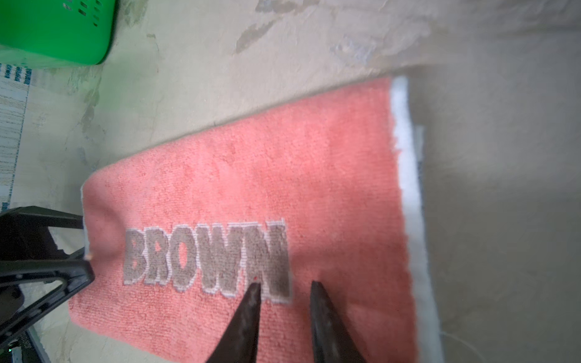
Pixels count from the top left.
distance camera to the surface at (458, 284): 9 cm
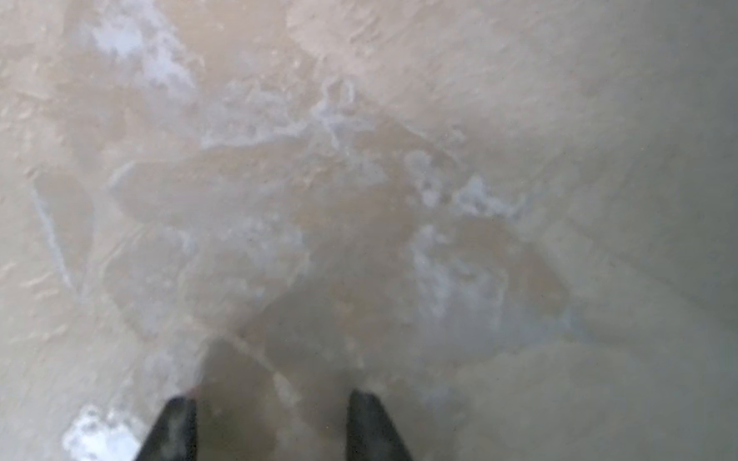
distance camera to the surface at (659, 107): 11 cm
